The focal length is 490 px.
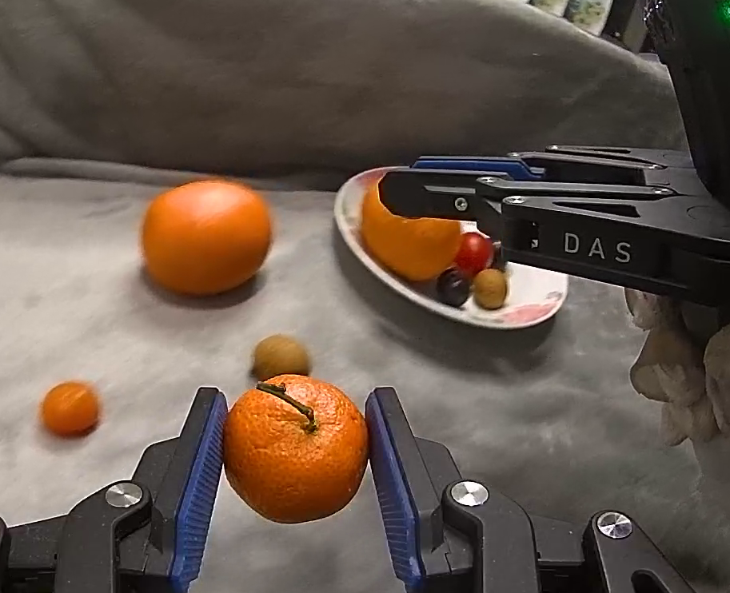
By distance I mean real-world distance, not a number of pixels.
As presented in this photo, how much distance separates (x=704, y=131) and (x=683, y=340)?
3.17 inches

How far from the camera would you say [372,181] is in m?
0.37

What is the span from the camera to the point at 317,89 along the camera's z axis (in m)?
0.33

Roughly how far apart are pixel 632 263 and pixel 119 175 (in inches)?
13.54

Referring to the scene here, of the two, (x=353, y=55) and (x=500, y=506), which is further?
(x=353, y=55)

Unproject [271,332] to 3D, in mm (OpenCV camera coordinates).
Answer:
(-51, 20, 268)

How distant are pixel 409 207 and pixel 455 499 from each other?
132mm

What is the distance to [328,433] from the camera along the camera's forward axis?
0.11m

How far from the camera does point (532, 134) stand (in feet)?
1.42

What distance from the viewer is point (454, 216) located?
0.584 ft

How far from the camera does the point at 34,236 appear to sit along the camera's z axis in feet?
0.86

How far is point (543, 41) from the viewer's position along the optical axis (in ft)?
1.20

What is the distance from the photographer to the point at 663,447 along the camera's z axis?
0.930 ft

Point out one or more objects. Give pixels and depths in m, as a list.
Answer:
- pebbly orange mandarin [296,451]: 0.103 m

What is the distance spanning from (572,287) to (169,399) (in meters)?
0.33

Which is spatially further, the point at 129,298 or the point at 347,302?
the point at 347,302

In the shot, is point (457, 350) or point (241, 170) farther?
point (241, 170)

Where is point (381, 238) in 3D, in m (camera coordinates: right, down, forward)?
(0.010, -0.035, 0.297)
